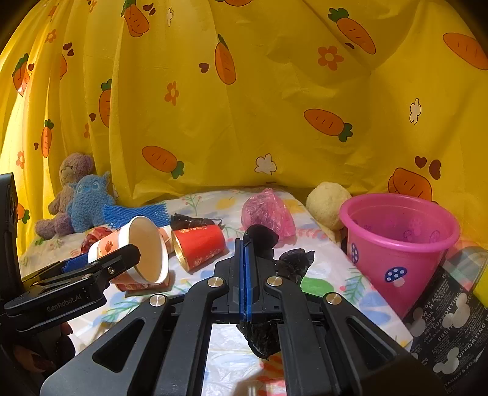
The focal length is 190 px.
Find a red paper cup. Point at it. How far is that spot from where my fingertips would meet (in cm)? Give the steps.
Where the fingertips would meet: at (244, 251), depth ≈ 12.9 cm
Red paper cup: at (195, 245), depth ≈ 29.9 cm
Ahead = object depth − fingertip depth = 29.9 − 12.9 = 17.0 cm
Right of the fingertips ≈ -7.9 cm
Down from the fingertips ≈ 3.9 cm
Straight-line distance = √(ahead² + right² + down²) = √(17.0² + (-7.9)² + 3.9²) = 19.1 cm
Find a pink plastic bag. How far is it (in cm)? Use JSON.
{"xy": [265, 208], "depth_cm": 33.9}
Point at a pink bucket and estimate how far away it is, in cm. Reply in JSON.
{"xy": [390, 244], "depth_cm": 17.0}
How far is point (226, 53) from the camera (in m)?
0.402
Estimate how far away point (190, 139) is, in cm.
53.5
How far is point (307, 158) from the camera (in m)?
0.564
